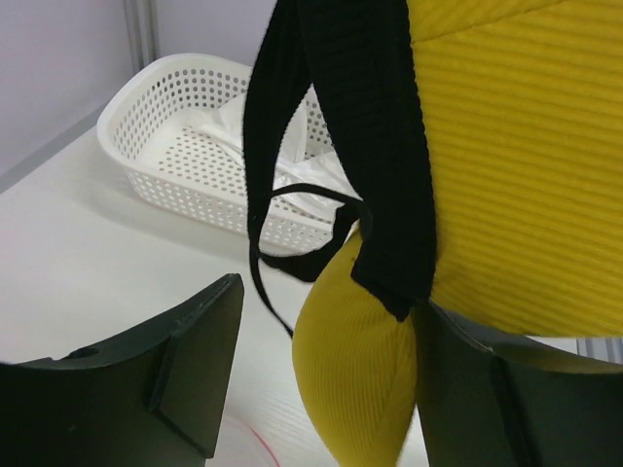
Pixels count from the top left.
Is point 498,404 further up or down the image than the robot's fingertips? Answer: down
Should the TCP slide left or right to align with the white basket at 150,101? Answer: left
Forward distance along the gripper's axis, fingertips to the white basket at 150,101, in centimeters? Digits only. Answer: 36.0
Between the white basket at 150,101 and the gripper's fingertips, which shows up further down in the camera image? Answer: the gripper's fingertips
